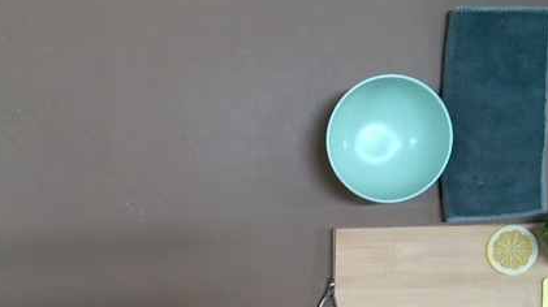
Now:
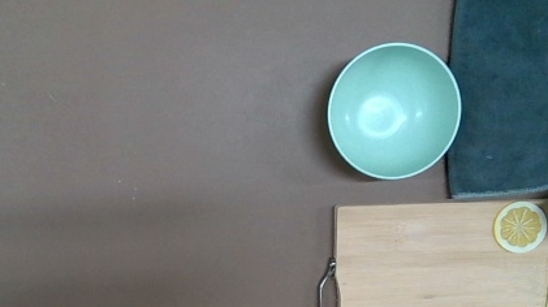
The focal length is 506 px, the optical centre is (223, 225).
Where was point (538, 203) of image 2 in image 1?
[528, 227]
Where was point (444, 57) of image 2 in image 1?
[436, 88]
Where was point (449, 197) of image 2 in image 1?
[443, 220]
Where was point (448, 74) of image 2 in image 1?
[440, 104]
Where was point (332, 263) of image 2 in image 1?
[331, 284]
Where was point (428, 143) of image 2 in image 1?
[422, 169]
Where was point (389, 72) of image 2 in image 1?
[385, 101]
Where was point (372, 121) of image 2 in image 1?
[369, 148]
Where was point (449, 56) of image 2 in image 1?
[441, 87]
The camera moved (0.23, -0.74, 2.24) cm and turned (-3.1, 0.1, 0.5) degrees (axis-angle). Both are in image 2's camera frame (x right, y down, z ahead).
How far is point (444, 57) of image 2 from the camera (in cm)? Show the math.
Match in image 1: (436, 88)
Lens distortion: small
Corrected for the turn = (436, 88) rotated by (3.1, -0.1, -0.5) degrees = (437, 56)
Parallax in x = 437 - 444 = -7 px, too small to triangulate
Depth ~ 54.1 cm
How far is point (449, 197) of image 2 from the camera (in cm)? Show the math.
Match in image 1: (443, 220)
Lens distortion: small
Corrected for the turn = (443, 220) rotated by (3.1, -0.1, -0.5) degrees = (442, 191)
Parallax in x = 442 - 449 = -7 px, too small to triangulate
Depth ~ 56.4 cm
